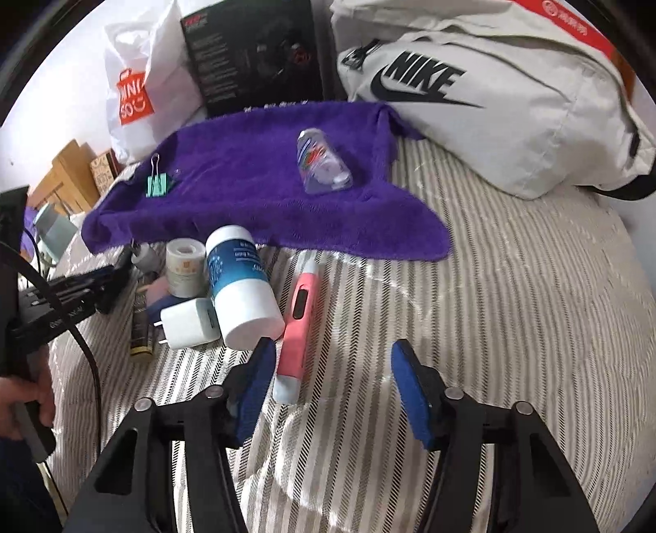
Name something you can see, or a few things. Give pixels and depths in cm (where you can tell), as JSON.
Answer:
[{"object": "small clear candy bottle", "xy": [324, 164]}, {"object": "green binder clip", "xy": [157, 183], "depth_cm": 24.1}, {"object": "blue-and-white tube", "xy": [240, 283], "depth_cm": 12.9}]

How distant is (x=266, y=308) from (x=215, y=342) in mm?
52

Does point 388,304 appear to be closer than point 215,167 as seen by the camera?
Yes

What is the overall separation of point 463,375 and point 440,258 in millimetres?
78

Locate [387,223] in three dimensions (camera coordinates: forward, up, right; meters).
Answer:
(0.148, 0.034, 0.033)

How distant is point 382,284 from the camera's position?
157 millimetres

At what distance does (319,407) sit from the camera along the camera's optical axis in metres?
0.12

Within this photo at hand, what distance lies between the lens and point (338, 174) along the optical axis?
192 millimetres

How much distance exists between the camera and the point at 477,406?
64 millimetres

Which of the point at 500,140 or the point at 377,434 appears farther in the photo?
the point at 500,140

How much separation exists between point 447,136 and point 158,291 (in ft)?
0.95

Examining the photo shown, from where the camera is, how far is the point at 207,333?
13.1 cm

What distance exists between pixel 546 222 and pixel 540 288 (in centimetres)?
8.7

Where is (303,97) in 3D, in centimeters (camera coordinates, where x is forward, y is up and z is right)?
(30.8, 27.4, -4.5)

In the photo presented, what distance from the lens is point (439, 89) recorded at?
0.17 m

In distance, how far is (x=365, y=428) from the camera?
0.11 metres

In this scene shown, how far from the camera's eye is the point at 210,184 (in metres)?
0.24

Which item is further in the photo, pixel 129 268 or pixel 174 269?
pixel 129 268
